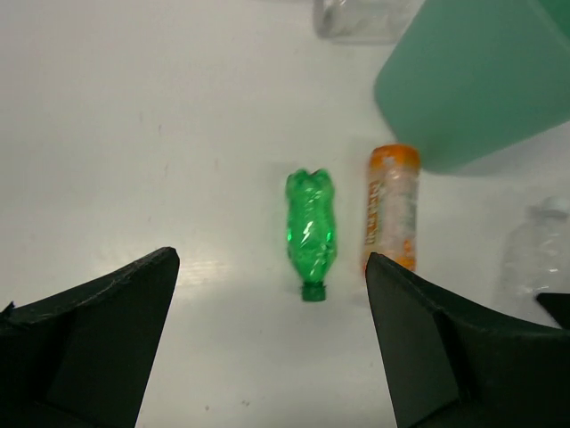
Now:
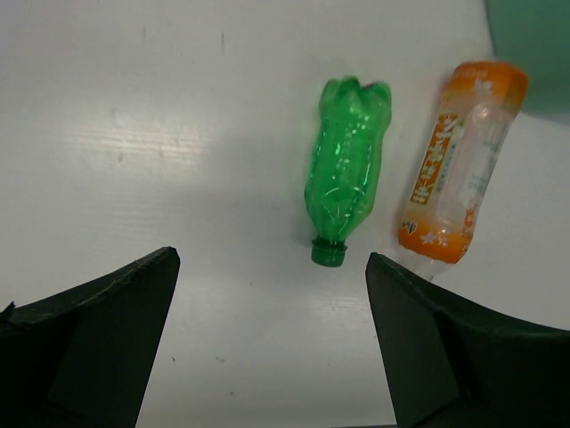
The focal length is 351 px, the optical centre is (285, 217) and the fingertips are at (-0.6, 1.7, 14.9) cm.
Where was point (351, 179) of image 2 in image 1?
[317, 233]
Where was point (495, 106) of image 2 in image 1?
[399, 169]
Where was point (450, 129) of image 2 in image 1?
[377, 190]
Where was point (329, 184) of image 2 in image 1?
[302, 239]
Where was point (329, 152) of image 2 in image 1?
[298, 219]
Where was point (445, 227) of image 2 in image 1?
[392, 255]
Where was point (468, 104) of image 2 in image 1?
[383, 172]
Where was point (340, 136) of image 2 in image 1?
[303, 208]
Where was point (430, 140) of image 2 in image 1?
[368, 201]
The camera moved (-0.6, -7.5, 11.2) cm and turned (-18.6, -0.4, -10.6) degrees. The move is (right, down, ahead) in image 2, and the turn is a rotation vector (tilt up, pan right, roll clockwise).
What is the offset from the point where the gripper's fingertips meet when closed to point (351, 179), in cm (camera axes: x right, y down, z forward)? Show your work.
Same point in image 1: (317, 233)
Lens distortion: small
Without the rotation = (317, 233) rotated by (18.6, 0.4, 10.6) degrees = (328, 123)
Shift in y = 123 - 179 = -56 px
Pixels from centre = 123 - 217 = -94 px
Depth = (focal length × move down - pixels from centre × move ahead) / shift = (351 × (-7.5) - (-94) × 11.2) / (-56) = (-2632.5 - (-1052.8)) / (-56) = -1579.7 / (-56) = 28.2 cm
Right of the camera = (x - centre x) × depth / focal length = (351 - 285) × 28.2 / 351 = 5.3 cm
Down from the camera = (y - centre y) × depth / focal length = (179 - 217) × 28.2 / 351 = -3.1 cm
From the fingertips = (right, down, depth) - fingertips = (5.3, -3.1, 28.2) - (-0.6, 1.7, 14.9) = (5.9, -4.8, 13.3) cm
Between the fingers? no
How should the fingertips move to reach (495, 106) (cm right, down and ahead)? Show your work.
Same point in image 1: (399, 169)
Lens distortion: small
Without the rotation = (399, 169) rotated by (18.6, 0.4, 10.6) degrees = (431, 69)
Shift in x = 431 - 495 = -64 px
Pixels from centre = 431 - 285 = 146 px
Depth = (focal length × move right - pixels from centre × move ahead) / shift = (351 × (-0.6) - 146 × 11.2) / (-64) = (-210.6 - 1635.2) / (-64) = -1845.8 / (-64) = 28.8 cm
Right of the camera ≈ 17.5 cm
Down from the camera ≈ -9.2 cm
From the fingertips = (right, down, depth) - fingertips = (17.5, -9.2, 28.8) - (-0.6, 1.7, 14.9) = (18.1, -10.9, 13.9) cm
Between the fingers? no
